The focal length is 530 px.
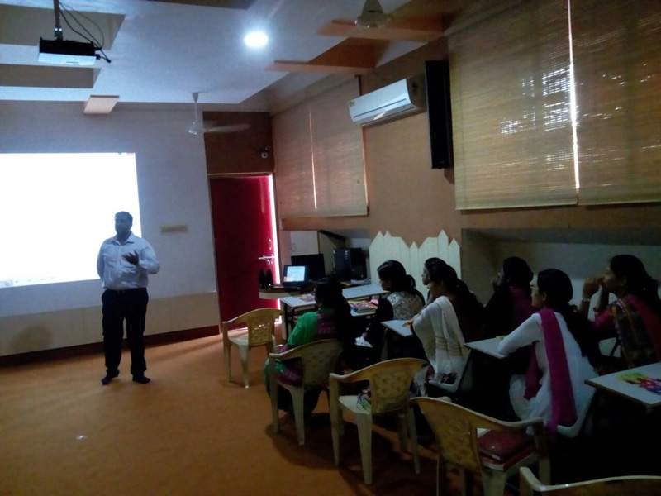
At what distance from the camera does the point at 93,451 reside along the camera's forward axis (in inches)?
131

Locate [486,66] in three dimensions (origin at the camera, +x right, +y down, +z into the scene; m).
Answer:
(1.02, -1.19, 3.47)

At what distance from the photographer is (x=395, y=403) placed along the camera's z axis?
273 cm

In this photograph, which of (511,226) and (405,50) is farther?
(405,50)

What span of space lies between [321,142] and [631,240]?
331 centimetres

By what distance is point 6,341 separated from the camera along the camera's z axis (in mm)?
5551

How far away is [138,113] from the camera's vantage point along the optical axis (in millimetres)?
6020

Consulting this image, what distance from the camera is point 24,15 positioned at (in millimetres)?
3520

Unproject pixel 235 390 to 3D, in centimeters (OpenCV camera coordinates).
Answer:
(-77, 116, 430)

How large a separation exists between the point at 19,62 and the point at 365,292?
10.6 ft

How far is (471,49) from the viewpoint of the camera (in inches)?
141

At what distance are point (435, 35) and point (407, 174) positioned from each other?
3.63ft

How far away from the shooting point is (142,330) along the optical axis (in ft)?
15.3

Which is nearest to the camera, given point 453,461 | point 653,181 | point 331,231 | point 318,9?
point 453,461

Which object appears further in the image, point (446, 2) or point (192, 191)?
point (192, 191)

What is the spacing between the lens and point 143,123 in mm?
6047

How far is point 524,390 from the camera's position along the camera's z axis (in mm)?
2434

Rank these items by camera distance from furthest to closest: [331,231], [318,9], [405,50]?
[331,231]
[405,50]
[318,9]

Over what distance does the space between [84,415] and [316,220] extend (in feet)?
9.76

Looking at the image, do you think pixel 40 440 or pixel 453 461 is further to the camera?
pixel 40 440

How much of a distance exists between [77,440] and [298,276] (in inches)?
105

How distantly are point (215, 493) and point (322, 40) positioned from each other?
297 centimetres

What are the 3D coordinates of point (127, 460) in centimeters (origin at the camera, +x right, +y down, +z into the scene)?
(-122, 128, 318)
